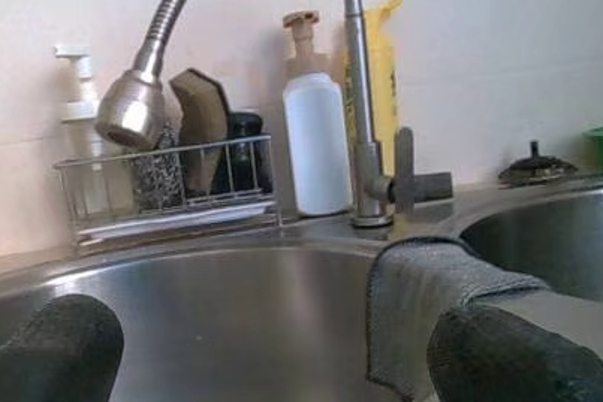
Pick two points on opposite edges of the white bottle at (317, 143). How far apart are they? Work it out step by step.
True span ≈ 19.2 cm
Endpoints: (302, 13), (326, 214)
Span in the image = √((326 - 302)² + (214 - 13)²) = 202 px
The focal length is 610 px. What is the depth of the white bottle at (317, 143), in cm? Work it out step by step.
Depth = focal length · true span / span in the image = 610 · 19.2 / 202 = 58.0 cm
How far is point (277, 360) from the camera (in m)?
0.541
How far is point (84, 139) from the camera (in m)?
0.577
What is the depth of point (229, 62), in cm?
61.8
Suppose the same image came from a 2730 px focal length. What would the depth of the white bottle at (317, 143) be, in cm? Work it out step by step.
Depth = focal length · true span / span in the image = 2730 · 19.2 / 202 = 259.5 cm
